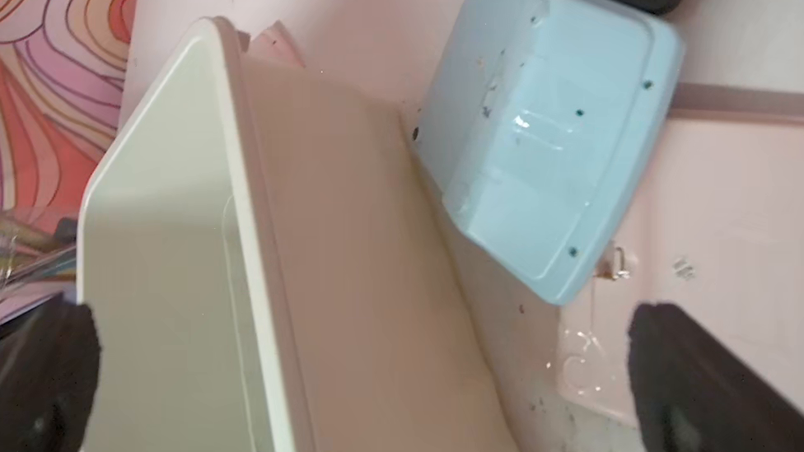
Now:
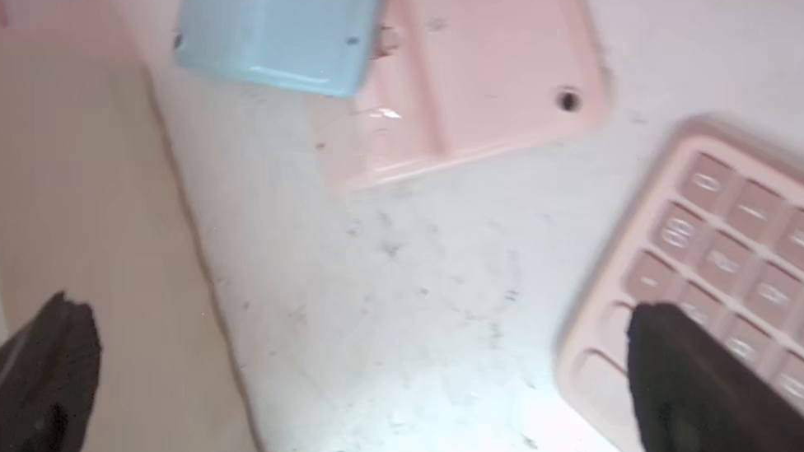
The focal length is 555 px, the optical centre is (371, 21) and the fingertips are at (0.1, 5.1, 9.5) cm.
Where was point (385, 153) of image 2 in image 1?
[577, 381]
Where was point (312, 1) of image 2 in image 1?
[541, 191]
